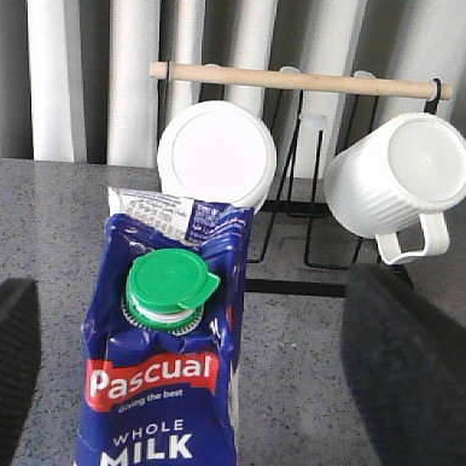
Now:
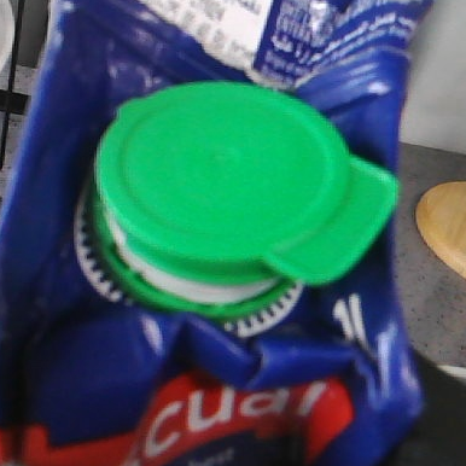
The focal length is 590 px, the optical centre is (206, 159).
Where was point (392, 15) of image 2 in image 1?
moved
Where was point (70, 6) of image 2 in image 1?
moved
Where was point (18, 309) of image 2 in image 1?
on the gripper
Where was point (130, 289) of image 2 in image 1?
moved
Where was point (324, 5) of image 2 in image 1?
moved
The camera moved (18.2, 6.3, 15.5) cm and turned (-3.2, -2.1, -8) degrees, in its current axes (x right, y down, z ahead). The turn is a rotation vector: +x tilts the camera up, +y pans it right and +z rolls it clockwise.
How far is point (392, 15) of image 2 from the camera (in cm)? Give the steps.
Match in image 1: it moved, so can't triangulate
Depth: about 7.5 cm
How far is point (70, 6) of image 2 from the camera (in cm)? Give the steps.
Match in image 1: it moved, so can't triangulate
Depth: about 7.0 cm
